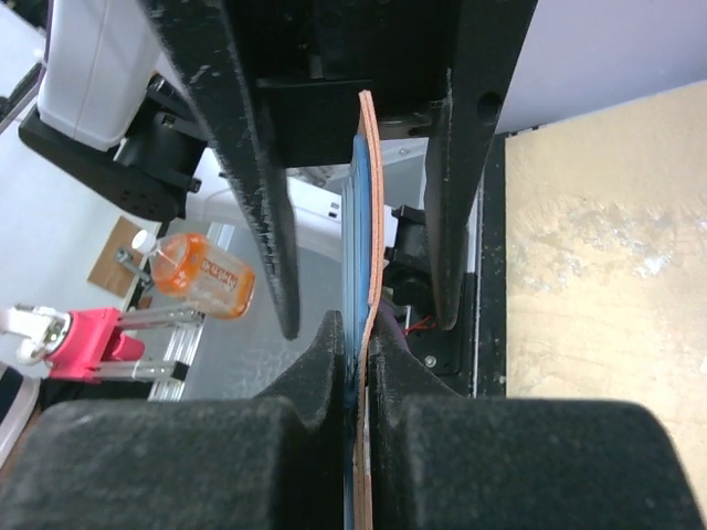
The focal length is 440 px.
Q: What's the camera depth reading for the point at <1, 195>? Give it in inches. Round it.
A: 86 in.
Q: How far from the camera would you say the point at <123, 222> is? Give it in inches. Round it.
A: 105 in.
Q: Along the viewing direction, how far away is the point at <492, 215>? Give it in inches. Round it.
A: 23 in.
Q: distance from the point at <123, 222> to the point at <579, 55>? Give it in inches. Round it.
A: 109 in.
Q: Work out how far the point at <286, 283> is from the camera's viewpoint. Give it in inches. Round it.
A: 6 in.
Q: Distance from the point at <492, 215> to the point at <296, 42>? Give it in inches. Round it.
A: 19 in.
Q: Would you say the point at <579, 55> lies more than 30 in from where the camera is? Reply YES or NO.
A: NO.
